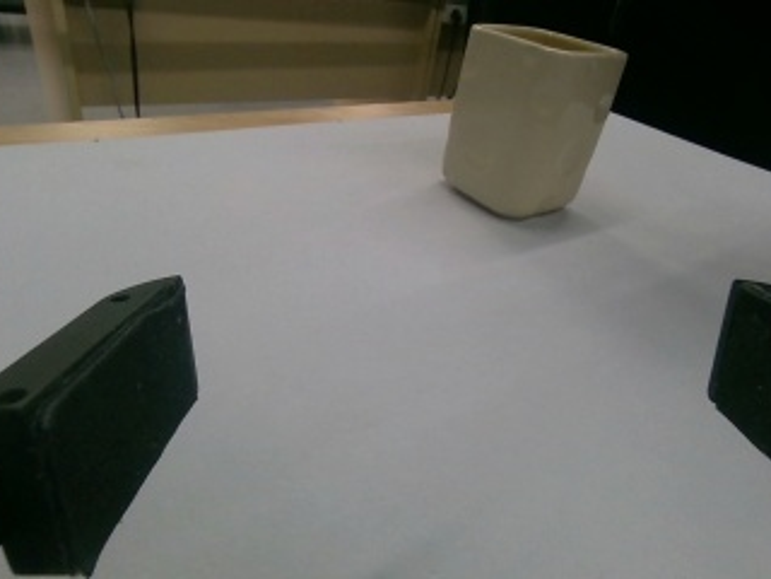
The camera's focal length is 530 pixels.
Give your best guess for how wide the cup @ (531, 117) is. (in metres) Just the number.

0.099

